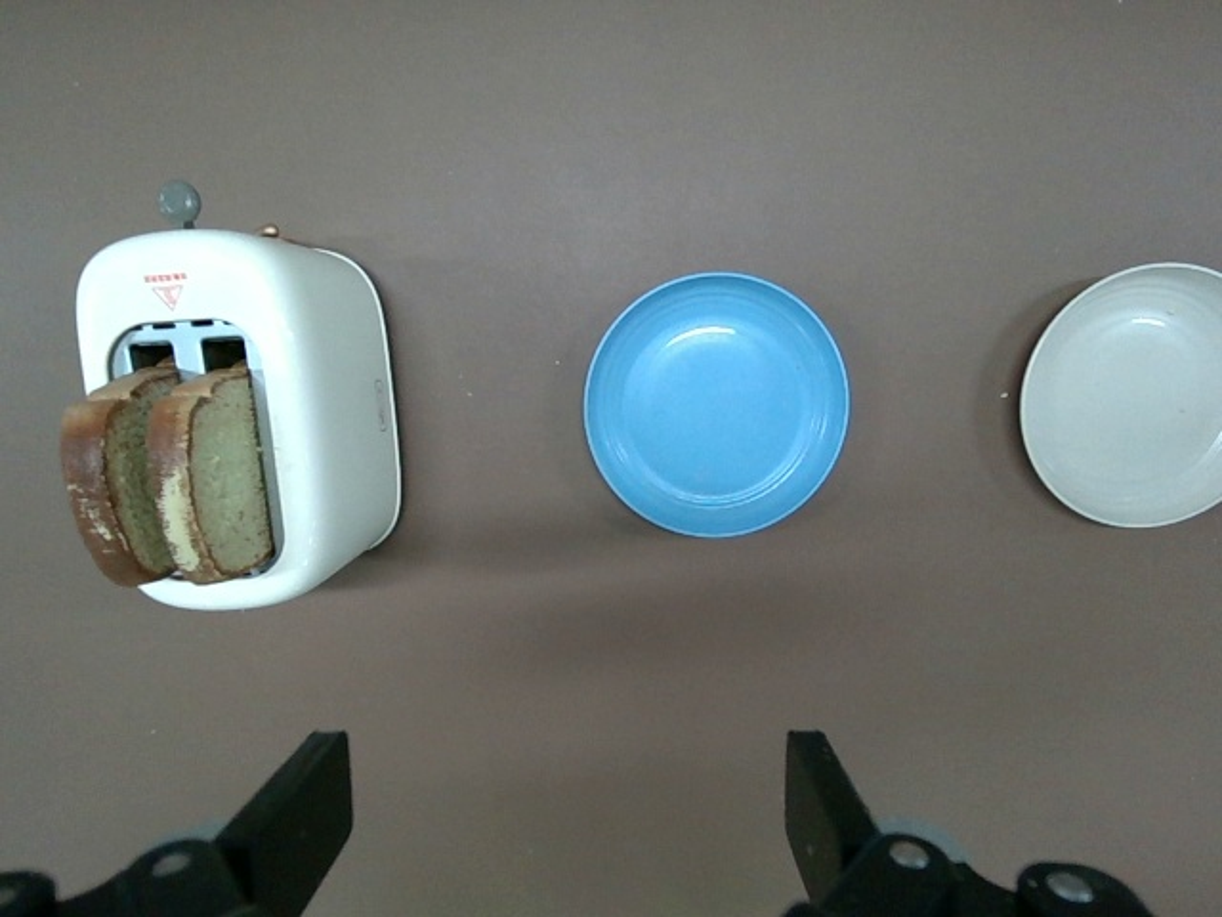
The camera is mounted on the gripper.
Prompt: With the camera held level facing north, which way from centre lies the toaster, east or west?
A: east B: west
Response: B

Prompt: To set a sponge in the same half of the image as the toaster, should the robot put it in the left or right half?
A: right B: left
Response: B

